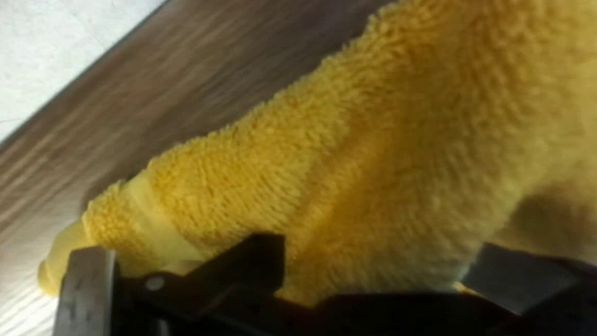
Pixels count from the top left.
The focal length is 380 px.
Query: So how far away from us is the yellow terry towel near (272, 186) in this picture?
Result: roughly 11.7 cm
Query: How far is pixel (150, 121) away from the yellow terry towel near (272, 186)?
Result: roughly 4.5 cm
Query: What is the distance between the camera and pixel (150, 121)?
Result: roughly 12.2 cm
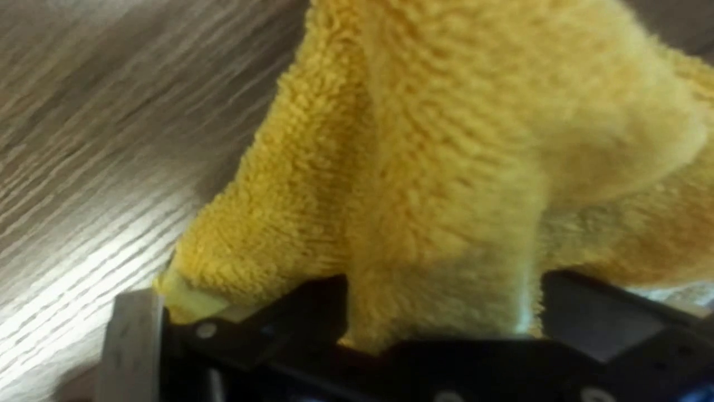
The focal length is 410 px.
Query: So how far away from us is pixel (186, 203) in this picture?
Result: roughly 12.5 cm
Query: How far is pixel (195, 171) away from pixel (419, 310)?
Result: roughly 7.5 cm
Query: What is the distance between the camera and pixel (195, 171)?
Result: roughly 12.0 cm
